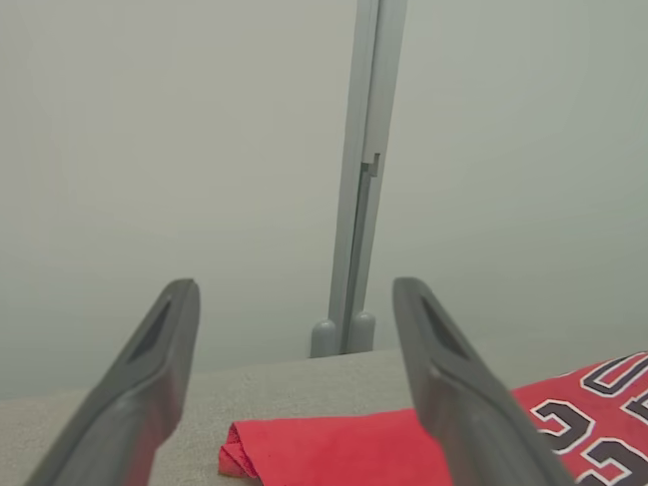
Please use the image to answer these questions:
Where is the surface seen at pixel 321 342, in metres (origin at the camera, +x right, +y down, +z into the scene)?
(-0.006, 0.157, 0.764)

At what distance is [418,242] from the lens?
77.4cm

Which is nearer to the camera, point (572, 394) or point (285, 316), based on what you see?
point (572, 394)

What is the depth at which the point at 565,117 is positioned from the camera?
0.772m

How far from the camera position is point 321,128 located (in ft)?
2.111

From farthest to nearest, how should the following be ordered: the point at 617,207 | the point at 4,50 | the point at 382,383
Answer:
the point at 617,207 > the point at 4,50 > the point at 382,383

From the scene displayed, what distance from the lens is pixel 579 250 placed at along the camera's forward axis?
0.890 meters

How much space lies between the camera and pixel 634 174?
861 mm

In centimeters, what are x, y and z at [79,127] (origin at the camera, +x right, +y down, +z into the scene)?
(-27.6, -13.1, 54.2)

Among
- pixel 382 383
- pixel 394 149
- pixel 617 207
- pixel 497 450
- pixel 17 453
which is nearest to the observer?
pixel 497 450

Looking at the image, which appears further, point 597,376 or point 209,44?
point 209,44

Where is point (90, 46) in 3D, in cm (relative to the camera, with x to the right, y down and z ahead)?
(-25.1, -21.2, 51.8)

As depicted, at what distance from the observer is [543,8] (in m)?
0.692

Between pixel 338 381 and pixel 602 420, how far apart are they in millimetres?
202

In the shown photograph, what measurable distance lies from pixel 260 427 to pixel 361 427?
0.226ft

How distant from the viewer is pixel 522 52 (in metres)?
0.707

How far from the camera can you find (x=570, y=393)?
334 millimetres

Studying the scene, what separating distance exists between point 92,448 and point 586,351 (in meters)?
0.534

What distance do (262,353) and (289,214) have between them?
223mm

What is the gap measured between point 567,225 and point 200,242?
2.039 ft

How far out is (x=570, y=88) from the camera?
754 millimetres

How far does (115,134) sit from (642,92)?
2.613 feet
